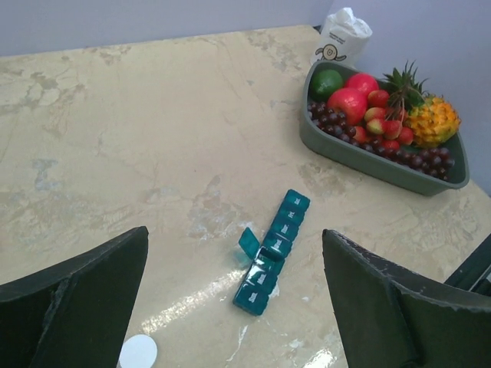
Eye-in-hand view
- How far the fingers are from the teal pill-organiser strip near [268, 256]?
1: 11 inches
2: 3 inches
3: 6 inches
- 1
- Q: lateral offset of the white round cap near [139, 350] from the end effector's fingertips.
1: right 4 inches
2: left 4 inches
- 2
